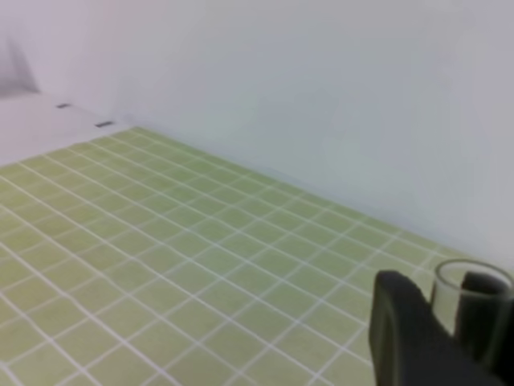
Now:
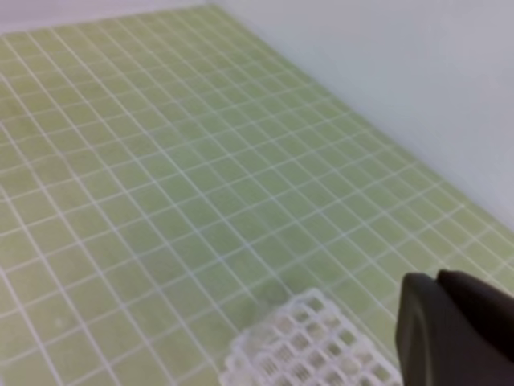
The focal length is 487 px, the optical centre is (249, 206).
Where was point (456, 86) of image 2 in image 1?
[465, 142]
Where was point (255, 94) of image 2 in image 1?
[212, 211]
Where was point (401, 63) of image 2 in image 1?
[383, 133]
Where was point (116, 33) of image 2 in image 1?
[23, 179]
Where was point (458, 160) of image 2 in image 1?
[496, 234]
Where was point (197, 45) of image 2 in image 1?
[129, 172]
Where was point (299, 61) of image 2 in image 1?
[256, 165]
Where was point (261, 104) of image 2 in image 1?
[222, 221]
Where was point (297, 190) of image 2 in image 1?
[304, 327]
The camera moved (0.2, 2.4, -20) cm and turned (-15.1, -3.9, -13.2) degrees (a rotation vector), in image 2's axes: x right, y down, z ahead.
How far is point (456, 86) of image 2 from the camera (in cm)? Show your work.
In image 1: (465, 142)
Lens distortion: small
Corrected for the turn = (465, 142) rotated by (15.1, 3.9, 13.2) degrees = (546, 62)
Parallax in x = 546 - 456 = 90 px
Pixels from centre = 546 - 249 = 297 px
Depth = (focal length · move right - pixels from centre · move ahead) / parallax = (487 · 0.2 - 297 · (-20)) / 90 = (97.4 - (-5940)) / 90 = 6037.4 / 90 = 67.1 cm
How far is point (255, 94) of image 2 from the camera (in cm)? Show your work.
In image 1: (212, 211)
Lens distortion: small
Corrected for the turn = (212, 211) rotated by (15.1, 3.9, 13.2) degrees = (259, 76)
Parallax in y = 76 - 94 = -18 px
Pixels from centre = 76 - 206 = -130 px
Depth = (focal length · move down - pixels from centre · move ahead) / parallax = (487 · 2.4 - (-130) · (-20)) / (-18) = (1168.8 - 2600) / (-18) = -1431.2 / (-18) = 79.5 cm
